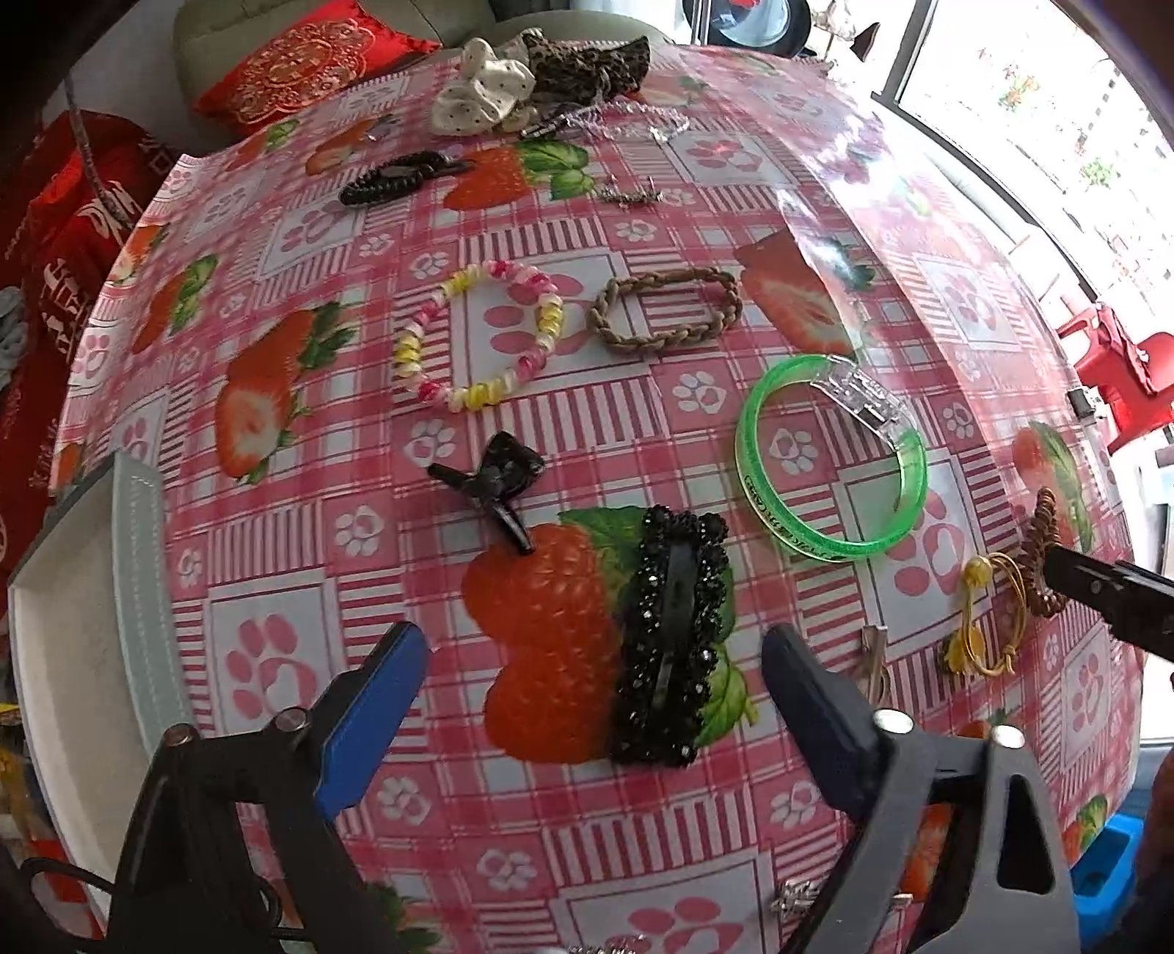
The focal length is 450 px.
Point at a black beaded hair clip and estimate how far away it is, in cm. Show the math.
Location: (674, 597)
Opposite edges: (624, 632), (714, 645)
Span in pixels = sqrt((714 - 624)**2 + (645 - 632)**2) = 91 px
Physical span ~ 2.7 cm
Distance from the camera = focal length * physical span / span in pixels = 450 * 2.7 / 91 = 13.4 cm
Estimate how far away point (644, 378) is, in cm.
16.2
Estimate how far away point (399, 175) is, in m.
0.198
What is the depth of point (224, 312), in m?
0.181
